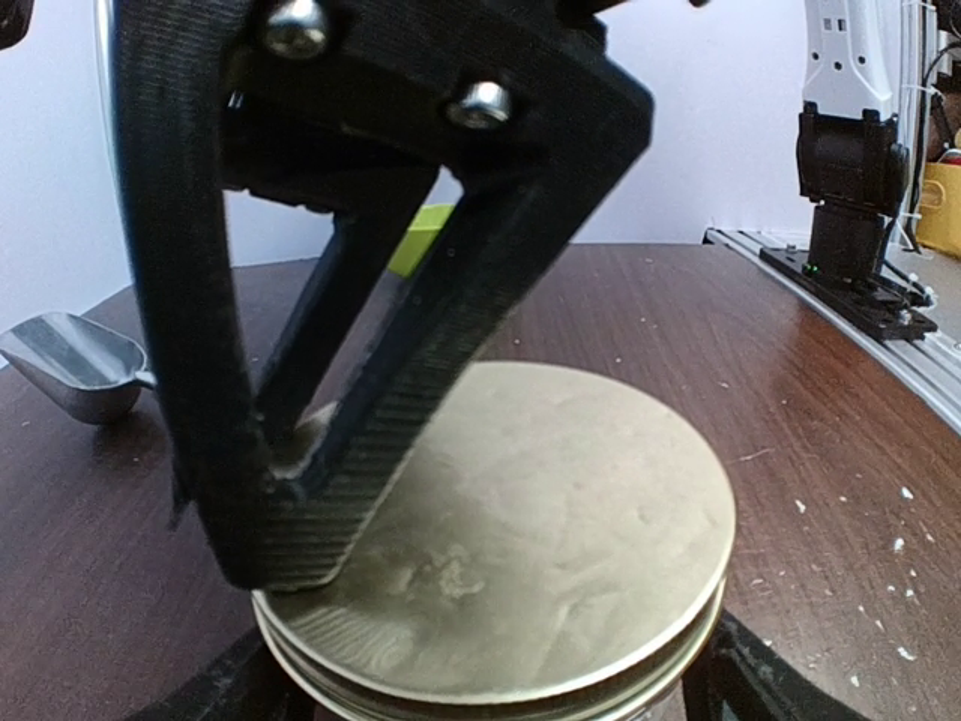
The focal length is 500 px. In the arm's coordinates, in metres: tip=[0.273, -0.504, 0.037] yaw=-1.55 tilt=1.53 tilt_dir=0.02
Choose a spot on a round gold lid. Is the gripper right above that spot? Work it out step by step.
Round gold lid: pixel (548, 539)
Where the gripper would land: (498, 637)
Error right in the picture ≈ 0.010 m
Error up in the picture ≈ -0.009 m, ignoring height (the point only appears above the landing spot because of the viewpoint)
Picture right, in the arm's axes = (cos(yaw), sin(yaw)) = (cos(-1.55), sin(-1.55)) = (0.021, -1.000)
Picture up, in the arm's axes = (-sin(yaw), cos(yaw)) = (1.000, 0.021)
Move = error right * picture right + error up * picture up = 0.010 * (0.021, -1.000) + (-0.009) * (1.000, 0.021) = (-0.009, -0.010) m
Goal = tip + move = (0.273, -0.504) + (-0.009, -0.010) = (0.264, -0.514) m
Length of the move = sqrt((-0.009)^2 + (-0.010)^2) = 0.013 m
Lined up (within 0.02 m)? 0.013 < 0.02, so yes
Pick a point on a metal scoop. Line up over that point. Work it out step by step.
Metal scoop: pixel (87, 367)
Where the gripper would land: (498, 637)
Error right in the picture ≈ -0.238 m
Error up in the picture ≈ 0.145 m
Picture right, in the arm's axes = (cos(yaw), sin(yaw)) = (cos(-1.55), sin(-1.55)) = (0.021, -1.000)
Picture up, in the arm's axes = (-sin(yaw), cos(yaw)) = (1.000, 0.021)
Move = error right * picture right + error up * picture up = -0.238 * (0.021, -1.000) + 0.145 * (1.000, 0.021) = (0.140, 0.241) m
Goal = tip + move = (0.273, -0.504) + (0.140, 0.241) = (0.413, -0.263) m
Length of the move = sqrt(0.140^2 + 0.241^2) = 0.279 m
Lined up to begin with (within 0.02 m)? 0.279 >= 0.02, so no
